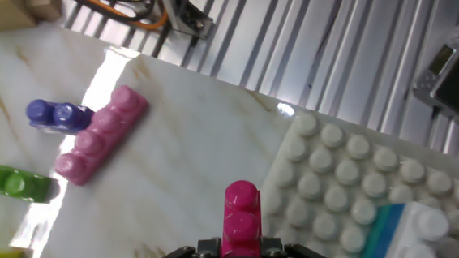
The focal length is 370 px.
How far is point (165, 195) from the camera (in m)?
0.432
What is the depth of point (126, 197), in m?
0.431
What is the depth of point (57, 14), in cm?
46.8
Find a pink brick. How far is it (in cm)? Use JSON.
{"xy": [114, 118], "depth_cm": 41.4}
